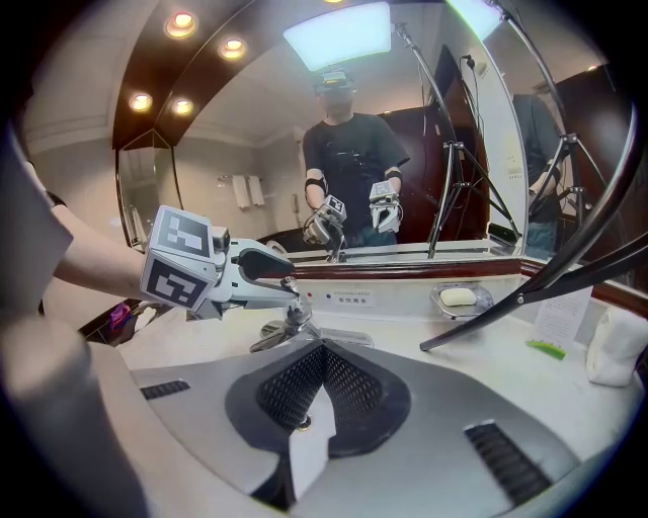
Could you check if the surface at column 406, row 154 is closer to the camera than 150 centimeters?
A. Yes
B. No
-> A
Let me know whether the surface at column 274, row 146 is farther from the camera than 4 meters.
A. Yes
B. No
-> B
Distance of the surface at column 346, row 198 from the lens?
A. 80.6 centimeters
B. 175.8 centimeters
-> A
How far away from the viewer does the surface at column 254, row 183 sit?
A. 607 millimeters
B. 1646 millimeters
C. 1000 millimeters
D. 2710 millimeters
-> B
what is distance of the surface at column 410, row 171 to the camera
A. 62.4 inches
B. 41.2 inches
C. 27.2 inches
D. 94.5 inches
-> B
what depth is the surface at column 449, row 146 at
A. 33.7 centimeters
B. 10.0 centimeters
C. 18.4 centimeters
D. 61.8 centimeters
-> A
